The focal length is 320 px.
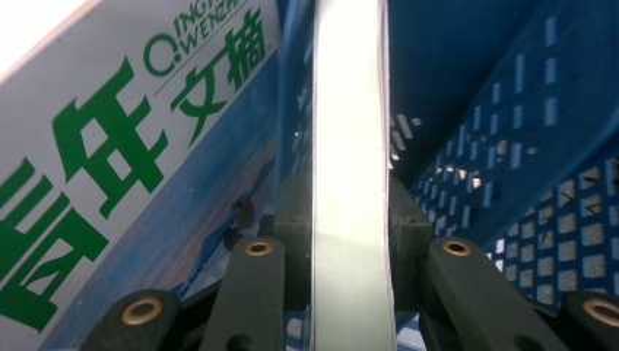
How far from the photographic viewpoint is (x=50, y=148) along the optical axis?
0.303ft

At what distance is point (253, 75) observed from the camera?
0.563 ft

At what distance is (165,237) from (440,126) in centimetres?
18.7

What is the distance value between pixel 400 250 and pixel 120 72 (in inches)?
3.98

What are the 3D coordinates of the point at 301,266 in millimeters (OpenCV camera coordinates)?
(-2, 22, 76)

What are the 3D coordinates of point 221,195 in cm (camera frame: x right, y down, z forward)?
(-5.4, 1.2, 19.7)

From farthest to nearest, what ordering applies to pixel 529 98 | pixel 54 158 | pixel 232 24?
pixel 232 24, pixel 529 98, pixel 54 158

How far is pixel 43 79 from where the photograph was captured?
3.28 inches

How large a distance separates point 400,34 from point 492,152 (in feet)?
0.260

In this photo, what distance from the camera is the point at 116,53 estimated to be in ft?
0.321

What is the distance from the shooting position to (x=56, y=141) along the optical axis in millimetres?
93

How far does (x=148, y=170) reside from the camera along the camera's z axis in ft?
0.431

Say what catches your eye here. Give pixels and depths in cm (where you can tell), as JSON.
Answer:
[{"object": "magazine", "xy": [110, 160], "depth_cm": 11.2}, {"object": "book", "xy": [349, 146]}]

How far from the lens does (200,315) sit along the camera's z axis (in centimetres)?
6.3

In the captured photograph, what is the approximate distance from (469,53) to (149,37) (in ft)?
0.488

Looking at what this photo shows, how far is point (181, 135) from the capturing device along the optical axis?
0.141m

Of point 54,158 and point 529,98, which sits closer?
point 54,158
